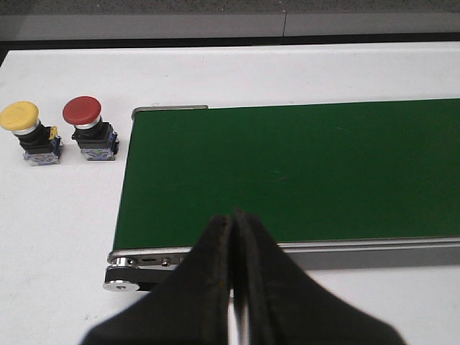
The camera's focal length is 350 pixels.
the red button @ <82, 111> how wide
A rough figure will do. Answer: 4 cm.
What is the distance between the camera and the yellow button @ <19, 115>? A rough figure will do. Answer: 36 cm.
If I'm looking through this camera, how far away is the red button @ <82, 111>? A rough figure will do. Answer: 36 cm.
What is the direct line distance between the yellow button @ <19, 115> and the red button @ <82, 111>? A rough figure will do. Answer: 6 cm.
